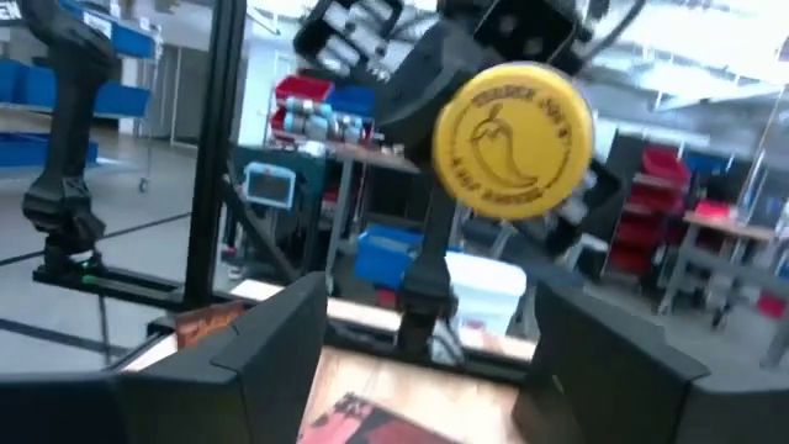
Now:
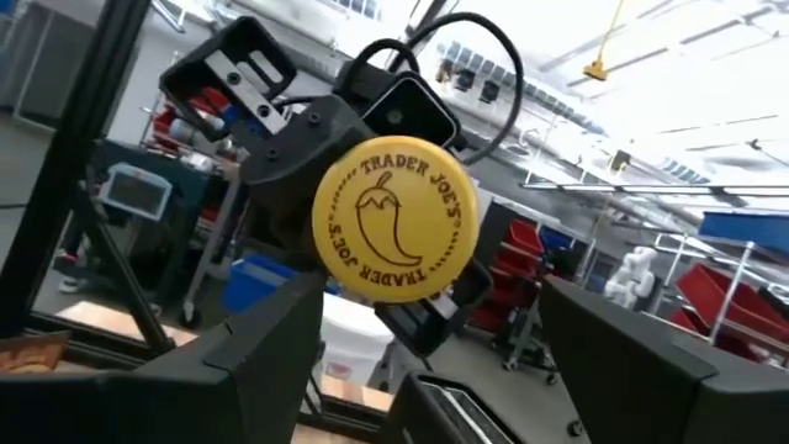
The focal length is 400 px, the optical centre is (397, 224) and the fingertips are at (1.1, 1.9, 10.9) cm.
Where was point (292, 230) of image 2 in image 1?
[423, 159]
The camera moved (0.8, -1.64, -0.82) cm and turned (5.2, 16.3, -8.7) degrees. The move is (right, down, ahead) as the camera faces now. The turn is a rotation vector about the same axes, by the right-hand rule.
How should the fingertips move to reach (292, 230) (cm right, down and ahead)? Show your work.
In image 1: (423, 159)
Lens distortion: small
Corrected for the turn = (423, 159) rotated by (-5.2, -16.3, 8.7) degrees = (315, 191)
Disparity in y = 191 - 230 = -39 px
Pixels from centre = 191 - 224 = -33 px
Depth = (focal length * move down - pixels from centre * move ahead) / disparity = (400 * (-1.64) - (-33) * (-0.82)) / (-39) = (-656 - 27.06) / (-39) = -683.06 / (-39) = 17.5 cm
Right of the camera = (x - centre x) * depth / focal length = (292 - 397) * 17.5 / 400 = -4.6 cm
Down from the camera = (y - centre y) * depth / focal length = (230 - 224) * 17.5 / 400 = 0.3 cm
From the fingertips = (right, down, depth) - fingertips = (-4.6, 0.3, 17.5) - (1.1, 1.9, 10.9) = (-5.7, -1.6, 6.6) cm
Would the fingertips close on that exact spot? no
